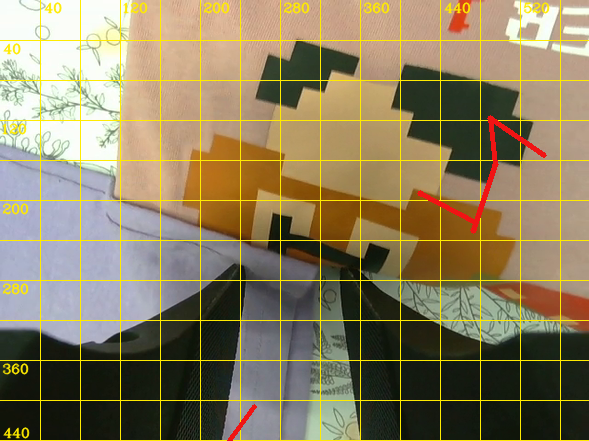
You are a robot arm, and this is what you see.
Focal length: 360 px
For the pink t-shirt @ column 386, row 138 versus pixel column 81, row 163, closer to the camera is the pink t-shirt @ column 386, row 138.
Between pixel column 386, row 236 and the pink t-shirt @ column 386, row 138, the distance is three centimetres.
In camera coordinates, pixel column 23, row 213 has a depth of seventeen centimetres.
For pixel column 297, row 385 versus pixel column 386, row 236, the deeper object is pixel column 297, row 385.
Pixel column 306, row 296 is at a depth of sixteen centimetres.
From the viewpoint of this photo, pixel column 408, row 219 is eleven centimetres away.
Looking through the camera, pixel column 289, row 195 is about twelve centimetres away.
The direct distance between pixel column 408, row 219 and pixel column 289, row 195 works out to four centimetres.
